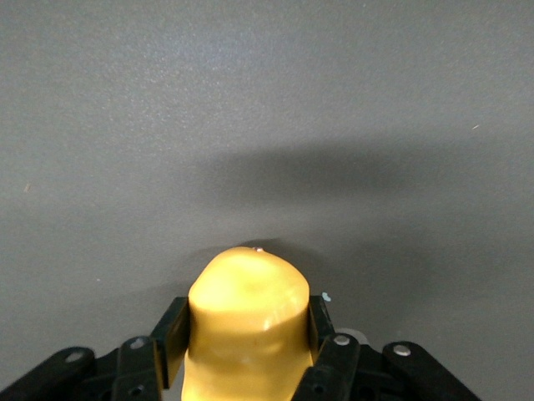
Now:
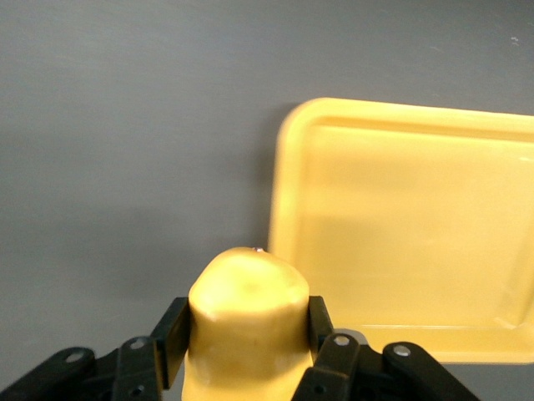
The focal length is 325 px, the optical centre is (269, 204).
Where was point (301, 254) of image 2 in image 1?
out of view
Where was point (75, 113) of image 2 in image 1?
[486, 207]
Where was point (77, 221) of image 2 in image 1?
[478, 368]
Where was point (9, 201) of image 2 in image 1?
hidden
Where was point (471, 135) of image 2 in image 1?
out of view
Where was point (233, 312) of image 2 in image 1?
moved
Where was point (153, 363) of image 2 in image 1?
on the gripper
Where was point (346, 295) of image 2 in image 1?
out of view
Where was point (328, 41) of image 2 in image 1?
out of view
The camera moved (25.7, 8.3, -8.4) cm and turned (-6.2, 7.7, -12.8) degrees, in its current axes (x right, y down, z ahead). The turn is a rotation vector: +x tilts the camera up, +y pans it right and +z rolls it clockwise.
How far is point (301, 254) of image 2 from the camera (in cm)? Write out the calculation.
Same point in image 1: out of view, so can't triangulate
Depth ≈ 32.3 cm
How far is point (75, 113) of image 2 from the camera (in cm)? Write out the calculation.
Same point in image 1: (486, 207)
Lens distortion: small
Without the rotation = (486, 207) rotated by (6.2, -7.7, 12.8) degrees = (426, 213)
Shift in x = 426 − 75 = 351 px
Pixels from centre = 426 − 269 = 157 px
Depth = (focal length × move right − pixels from centre × move ahead) / shift = (325 × 25.7 − 157 × (-8.4)) / 351 = (8352.5 − (-1318.8)) / 351 = 9671.3 / 351 = 27.6 cm
